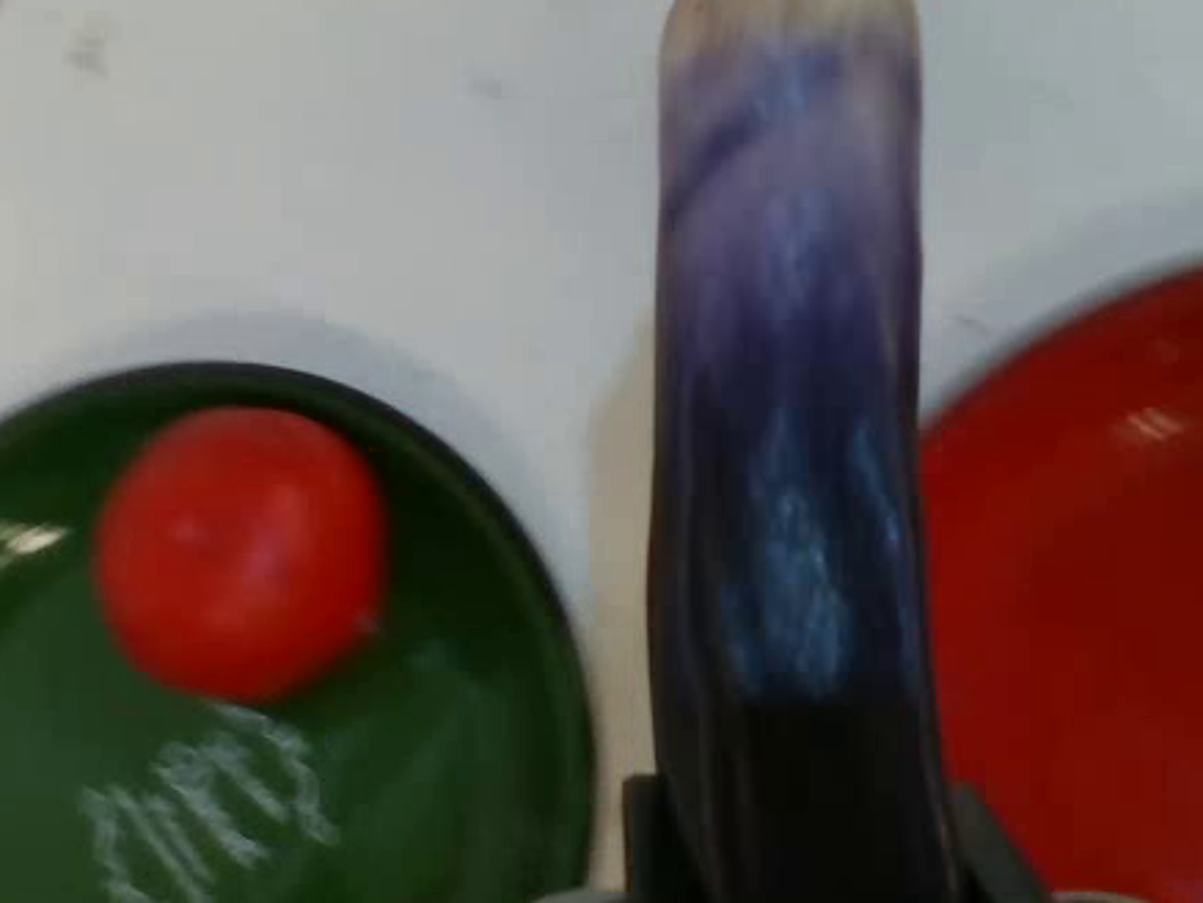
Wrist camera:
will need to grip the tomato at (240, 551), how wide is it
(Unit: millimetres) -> About 69 mm.
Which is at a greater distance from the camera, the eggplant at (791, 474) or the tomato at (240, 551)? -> Probably the tomato.
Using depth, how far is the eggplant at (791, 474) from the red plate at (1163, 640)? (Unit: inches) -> Estimated: 11 in.
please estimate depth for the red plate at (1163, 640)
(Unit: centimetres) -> Estimated at 39 cm.
